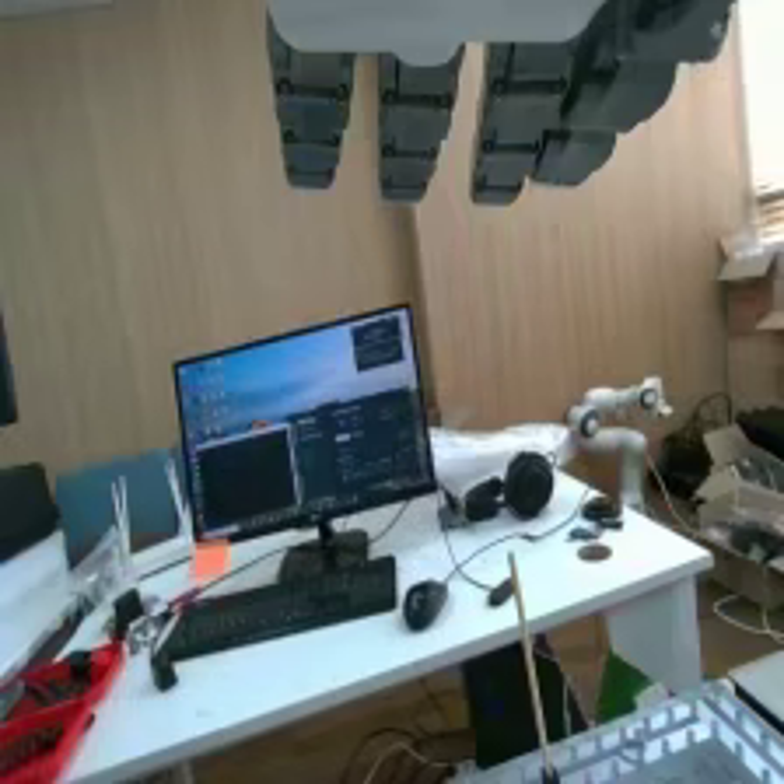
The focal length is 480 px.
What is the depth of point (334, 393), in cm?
104.4
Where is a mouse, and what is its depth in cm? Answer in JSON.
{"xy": [421, 603], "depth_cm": 77.2}
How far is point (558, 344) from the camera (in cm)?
268.8
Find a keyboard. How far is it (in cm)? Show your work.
Location: (369, 589)
Opposite edges: (172, 635), (394, 582)
Size in the image = sqrt((394 - 172)^2 + (635 - 582)^2) = 228 px
Real size ≈ 41.4 cm
Depth = focal length * real size / size in the image = 480 * 41.4 / 228 = 87.2 cm
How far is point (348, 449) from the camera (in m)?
1.042
